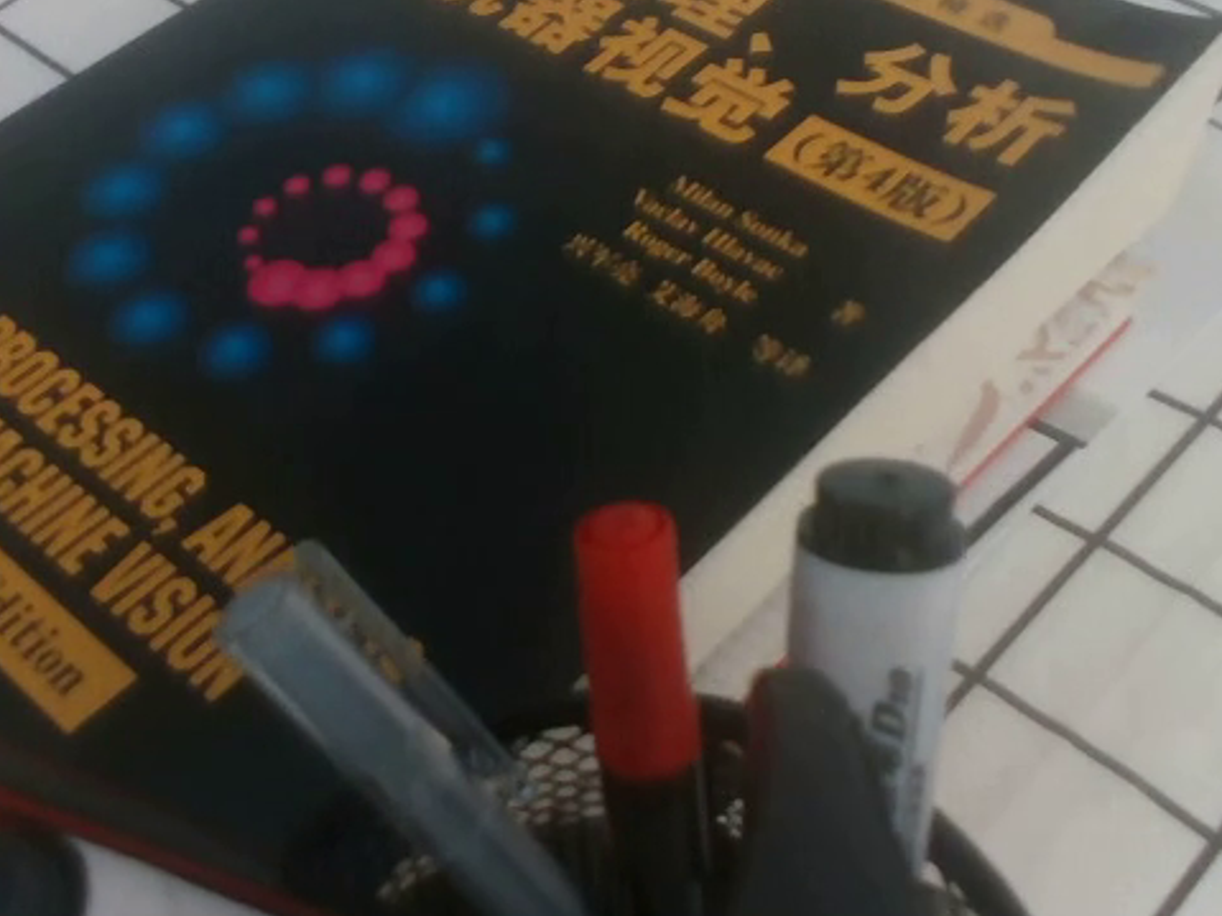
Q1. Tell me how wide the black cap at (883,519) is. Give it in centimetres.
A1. roughly 1.3 centimetres

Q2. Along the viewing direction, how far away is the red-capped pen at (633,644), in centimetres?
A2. roughly 13.7 centimetres

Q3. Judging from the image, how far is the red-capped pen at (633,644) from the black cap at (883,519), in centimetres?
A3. roughly 2.5 centimetres

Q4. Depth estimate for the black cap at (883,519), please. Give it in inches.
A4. roughly 5.5 inches

